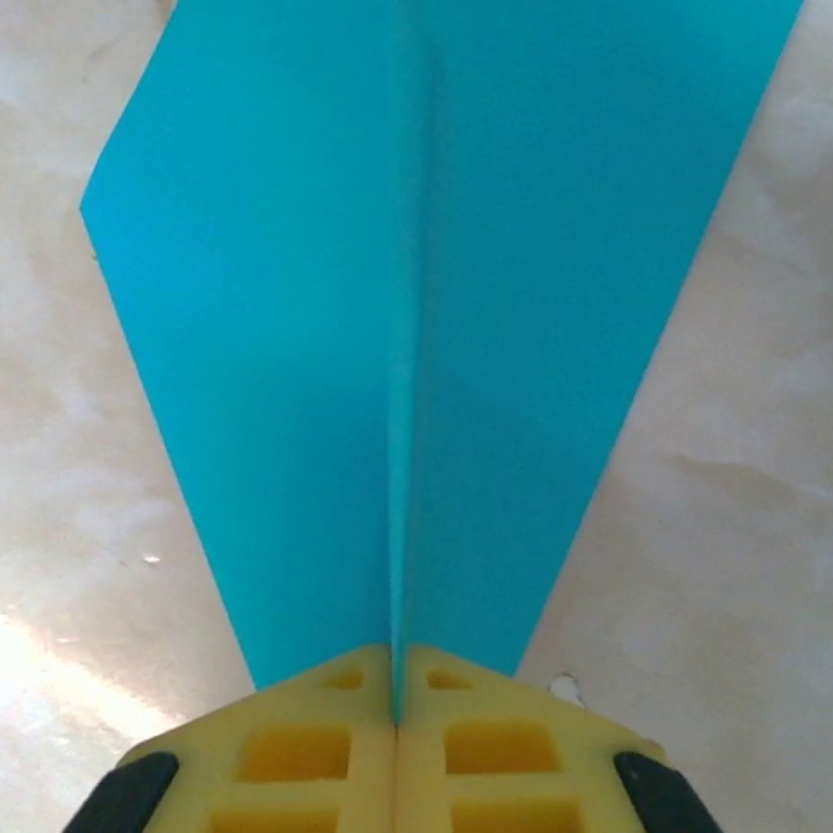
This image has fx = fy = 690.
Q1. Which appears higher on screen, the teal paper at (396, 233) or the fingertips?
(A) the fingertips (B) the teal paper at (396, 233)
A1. B

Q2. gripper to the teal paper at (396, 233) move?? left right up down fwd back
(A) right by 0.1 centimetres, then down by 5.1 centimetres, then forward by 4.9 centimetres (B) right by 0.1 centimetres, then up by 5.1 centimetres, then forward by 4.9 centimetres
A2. B

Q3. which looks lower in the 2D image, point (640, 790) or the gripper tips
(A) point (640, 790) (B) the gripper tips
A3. A

